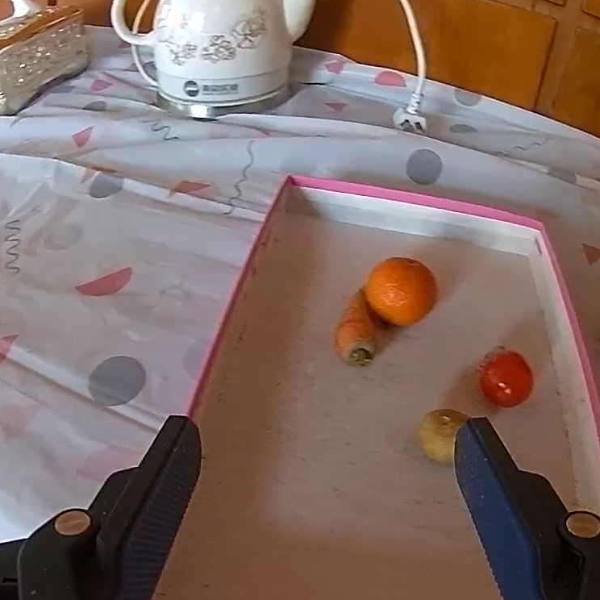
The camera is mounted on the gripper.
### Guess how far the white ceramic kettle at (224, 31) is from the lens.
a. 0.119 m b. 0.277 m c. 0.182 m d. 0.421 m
d.

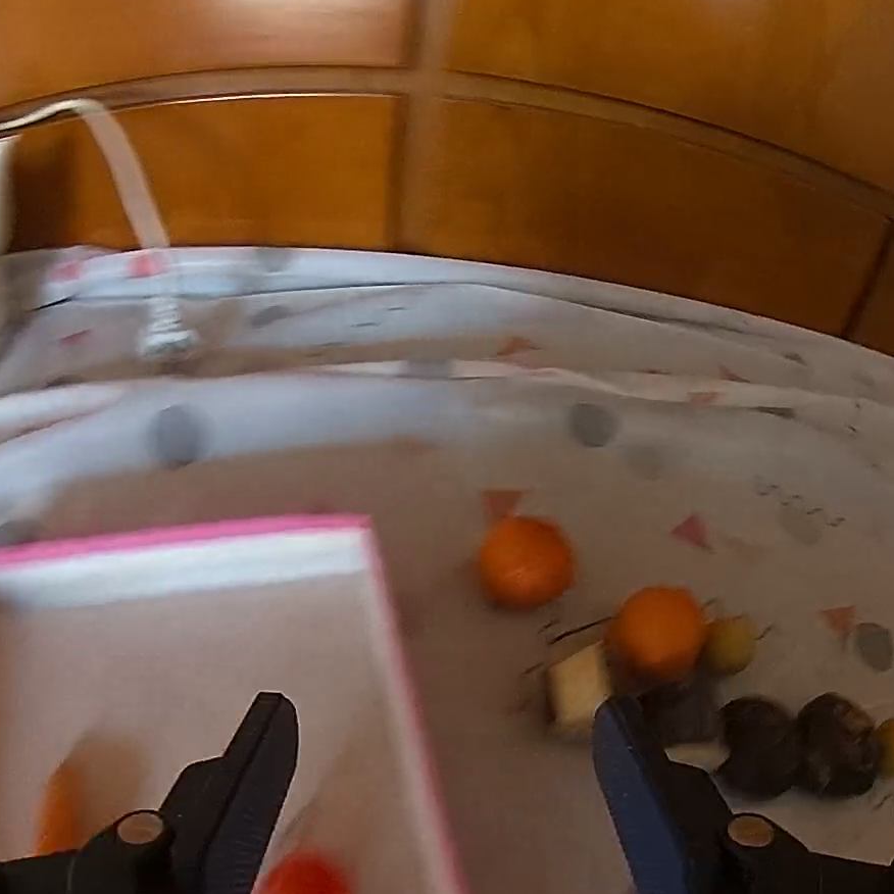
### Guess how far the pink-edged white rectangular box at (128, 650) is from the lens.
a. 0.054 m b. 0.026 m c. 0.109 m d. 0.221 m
d.

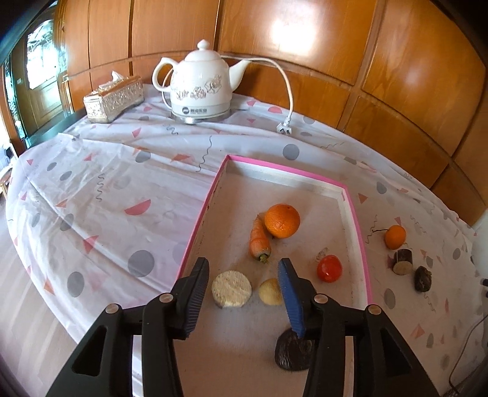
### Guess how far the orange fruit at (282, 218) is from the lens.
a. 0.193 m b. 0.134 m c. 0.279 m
a.

